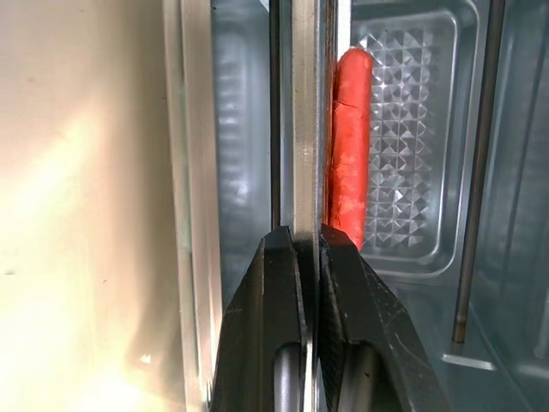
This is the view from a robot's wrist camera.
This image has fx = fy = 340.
From the camera, how far is the spot at x=313, y=56?
7.3 cm
Between the spot at x=308, y=51 and the spot at x=431, y=18, what's the distance?
30.6 cm
Depth of the spot at x=318, y=215 from the viewer?
7.8 cm
Measured from the camera, is the spot at x=455, y=202 farther than the spot at x=294, y=21? Write 1 for yes and 0 for no.
1
Compute the depth of the spot at x=431, y=18 in camera coordinates.
30.7 cm
How far are the spot at x=318, y=215 and the spot at x=358, y=304 from each other?
2.3 cm
